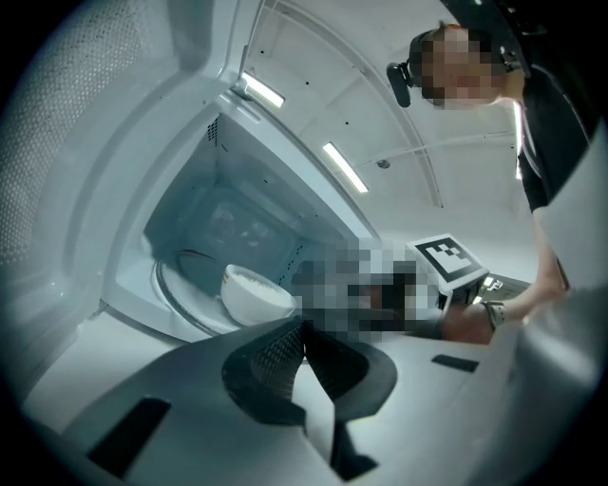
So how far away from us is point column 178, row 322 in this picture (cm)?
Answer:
Its depth is about 9.4 cm.
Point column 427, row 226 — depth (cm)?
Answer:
Somewhere near 238.4 cm.
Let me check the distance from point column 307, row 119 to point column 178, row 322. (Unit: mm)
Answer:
Roughly 3618 mm in a straight line.
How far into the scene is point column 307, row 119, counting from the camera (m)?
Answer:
2.480 m, roughly.
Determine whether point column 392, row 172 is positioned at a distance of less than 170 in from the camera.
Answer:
Yes
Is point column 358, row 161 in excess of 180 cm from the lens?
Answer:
Yes
